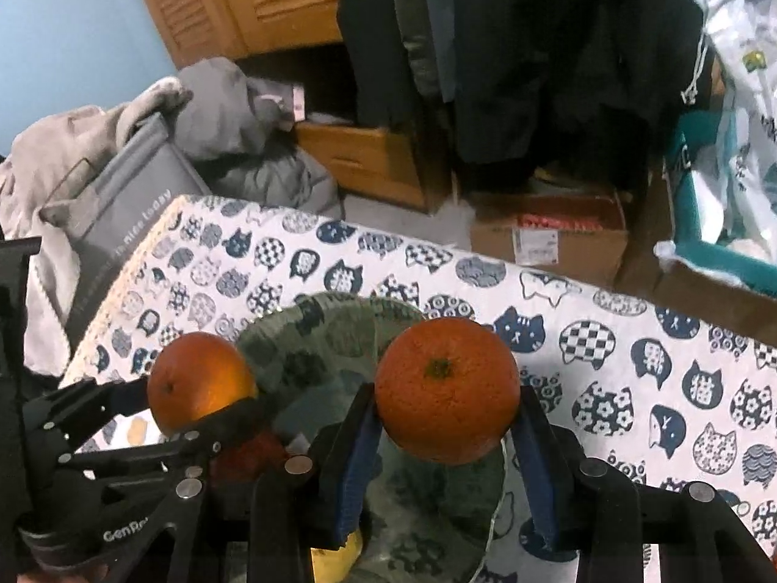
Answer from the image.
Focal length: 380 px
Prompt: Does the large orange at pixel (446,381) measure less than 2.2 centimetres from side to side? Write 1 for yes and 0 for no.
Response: 0

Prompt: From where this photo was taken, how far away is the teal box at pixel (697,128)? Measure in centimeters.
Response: about 39.5 centimetres

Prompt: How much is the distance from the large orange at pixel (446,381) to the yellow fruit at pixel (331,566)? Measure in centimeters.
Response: about 16.9 centimetres

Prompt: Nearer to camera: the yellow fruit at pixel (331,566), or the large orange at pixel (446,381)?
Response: the large orange

